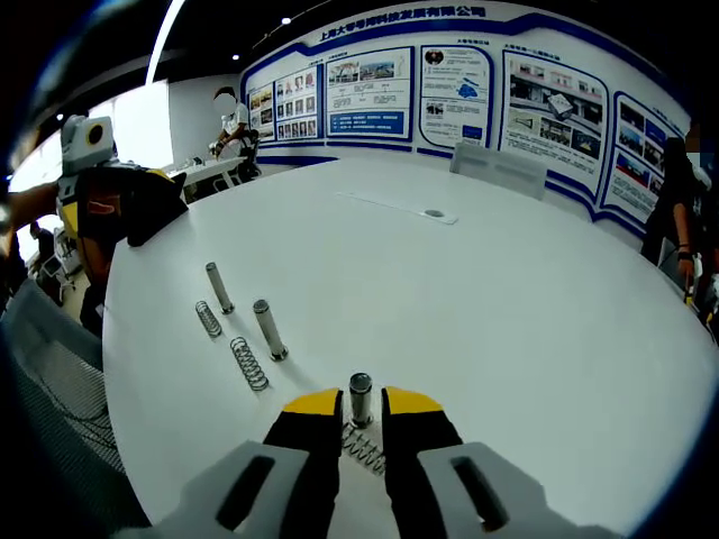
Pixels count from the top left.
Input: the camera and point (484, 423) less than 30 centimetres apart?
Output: yes
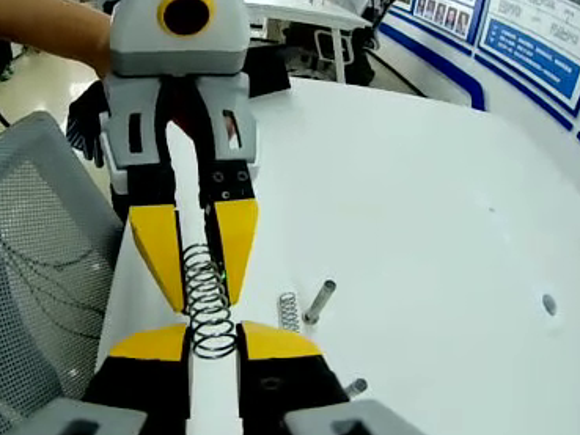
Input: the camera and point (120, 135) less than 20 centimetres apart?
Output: yes
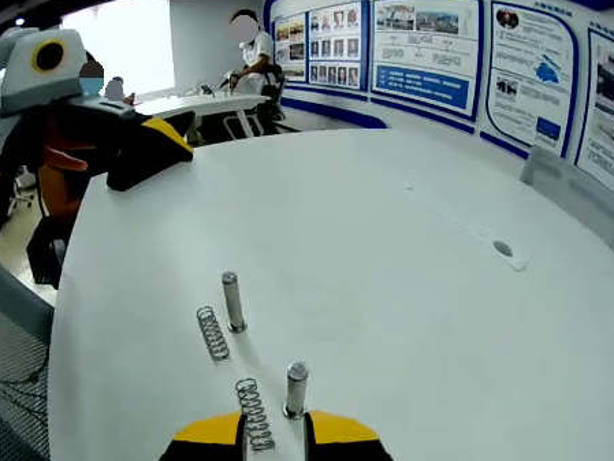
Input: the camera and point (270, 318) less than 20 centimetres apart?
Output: no
